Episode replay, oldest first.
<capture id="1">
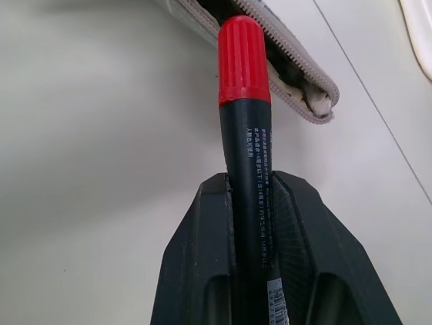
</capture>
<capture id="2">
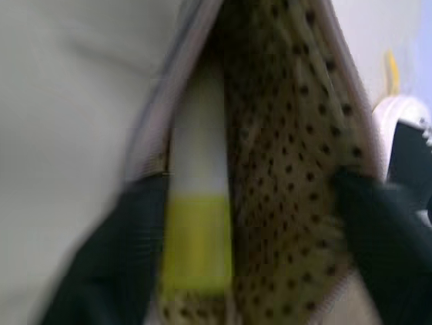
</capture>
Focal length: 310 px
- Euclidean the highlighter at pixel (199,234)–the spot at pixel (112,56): 105 millimetres
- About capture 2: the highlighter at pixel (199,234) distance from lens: 107 millimetres
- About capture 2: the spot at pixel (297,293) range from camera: 108 millimetres
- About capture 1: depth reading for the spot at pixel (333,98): 127 millimetres
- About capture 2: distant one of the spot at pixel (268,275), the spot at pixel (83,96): the spot at pixel (83,96)
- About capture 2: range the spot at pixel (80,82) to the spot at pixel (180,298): 109 millimetres
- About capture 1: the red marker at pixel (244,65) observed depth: 93 millimetres
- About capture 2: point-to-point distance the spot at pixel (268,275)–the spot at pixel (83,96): 118 millimetres
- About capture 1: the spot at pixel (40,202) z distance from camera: 142 millimetres
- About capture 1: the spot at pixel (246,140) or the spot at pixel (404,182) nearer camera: the spot at pixel (246,140)
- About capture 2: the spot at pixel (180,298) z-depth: 116 millimetres
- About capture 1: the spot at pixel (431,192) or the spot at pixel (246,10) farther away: the spot at pixel (431,192)
